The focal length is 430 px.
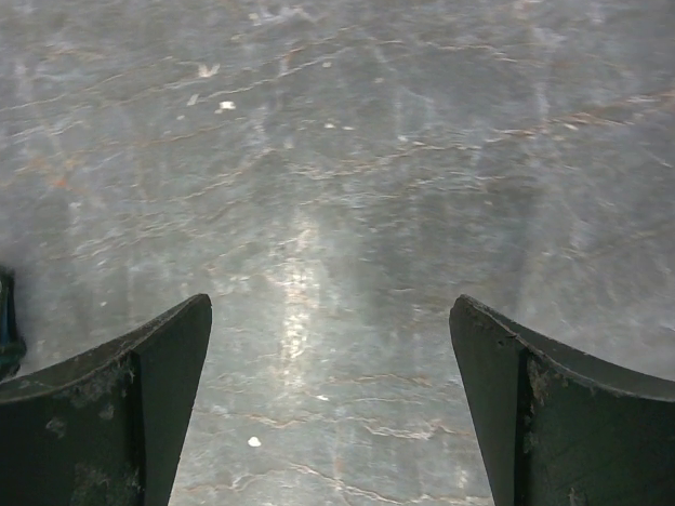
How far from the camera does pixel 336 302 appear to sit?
0.784ft

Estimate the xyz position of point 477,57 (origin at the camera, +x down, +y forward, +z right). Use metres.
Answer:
(-0.097, 0.211, 0.070)

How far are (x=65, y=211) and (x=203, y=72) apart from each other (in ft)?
0.448

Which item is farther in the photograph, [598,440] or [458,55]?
[458,55]

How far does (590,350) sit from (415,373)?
8.6 centimetres

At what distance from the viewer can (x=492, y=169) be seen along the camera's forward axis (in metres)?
0.212

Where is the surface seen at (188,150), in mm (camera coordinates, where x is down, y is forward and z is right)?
(-62, 257, -90)

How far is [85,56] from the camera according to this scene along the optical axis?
27.2cm

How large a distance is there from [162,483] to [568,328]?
0.190m

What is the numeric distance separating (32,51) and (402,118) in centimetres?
25.6

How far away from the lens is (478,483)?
226 millimetres

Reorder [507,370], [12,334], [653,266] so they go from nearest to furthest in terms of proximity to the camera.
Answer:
[507,370] < [653,266] < [12,334]

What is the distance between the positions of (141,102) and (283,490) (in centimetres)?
25.6

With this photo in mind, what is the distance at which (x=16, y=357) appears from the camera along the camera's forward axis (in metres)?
0.300

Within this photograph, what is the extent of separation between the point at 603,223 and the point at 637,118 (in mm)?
50

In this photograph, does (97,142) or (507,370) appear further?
(97,142)

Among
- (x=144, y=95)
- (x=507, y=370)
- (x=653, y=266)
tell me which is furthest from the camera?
(x=144, y=95)

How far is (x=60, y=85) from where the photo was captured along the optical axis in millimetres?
279

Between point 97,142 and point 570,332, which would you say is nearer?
point 570,332

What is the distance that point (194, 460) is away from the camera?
27.2 centimetres

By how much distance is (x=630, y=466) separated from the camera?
2.44 inches

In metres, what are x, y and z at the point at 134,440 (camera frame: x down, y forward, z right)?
(0.042, 0.092, -0.045)

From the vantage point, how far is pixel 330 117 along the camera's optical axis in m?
0.232
